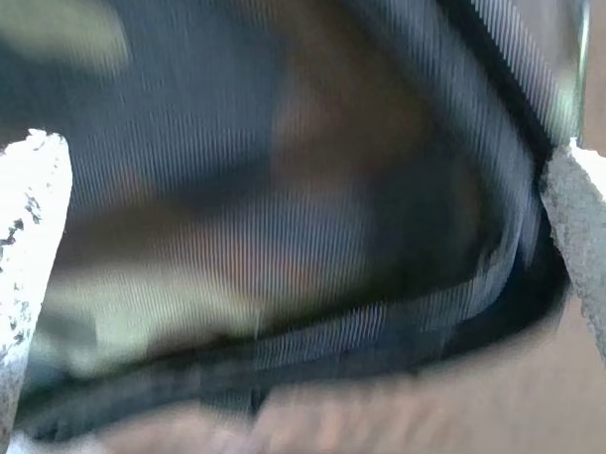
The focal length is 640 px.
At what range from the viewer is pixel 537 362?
0.41 m

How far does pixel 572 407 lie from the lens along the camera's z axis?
0.42 meters

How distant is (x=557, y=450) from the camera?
1.469ft

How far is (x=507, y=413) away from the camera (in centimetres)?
44.2

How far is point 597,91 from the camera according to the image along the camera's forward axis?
11.53 inches

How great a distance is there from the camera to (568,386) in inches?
16.07
